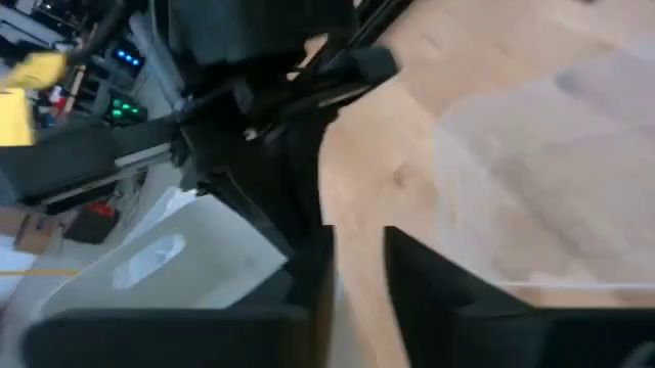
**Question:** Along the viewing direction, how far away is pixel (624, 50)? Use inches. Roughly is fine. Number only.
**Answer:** 11

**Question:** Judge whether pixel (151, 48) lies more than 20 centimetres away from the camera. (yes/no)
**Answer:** No.

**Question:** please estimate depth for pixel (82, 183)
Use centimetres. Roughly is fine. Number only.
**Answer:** 12

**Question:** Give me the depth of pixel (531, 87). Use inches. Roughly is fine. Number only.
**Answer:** 12

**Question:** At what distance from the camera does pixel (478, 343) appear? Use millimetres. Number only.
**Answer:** 51

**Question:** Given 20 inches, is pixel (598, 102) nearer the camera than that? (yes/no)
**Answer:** Yes.

